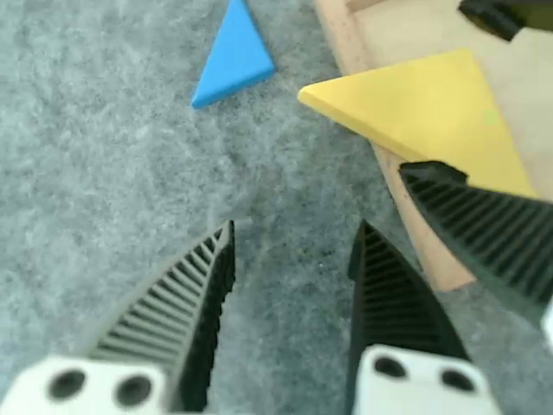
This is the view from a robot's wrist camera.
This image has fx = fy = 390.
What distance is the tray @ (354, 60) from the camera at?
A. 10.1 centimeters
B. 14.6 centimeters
B.
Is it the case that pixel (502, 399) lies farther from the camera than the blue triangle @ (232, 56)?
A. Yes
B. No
B.
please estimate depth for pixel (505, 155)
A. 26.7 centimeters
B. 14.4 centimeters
B.
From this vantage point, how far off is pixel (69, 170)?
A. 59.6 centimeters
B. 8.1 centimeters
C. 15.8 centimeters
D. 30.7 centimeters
C.
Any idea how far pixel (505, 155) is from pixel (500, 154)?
0.2 centimeters
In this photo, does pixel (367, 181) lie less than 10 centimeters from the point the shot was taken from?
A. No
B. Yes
A.
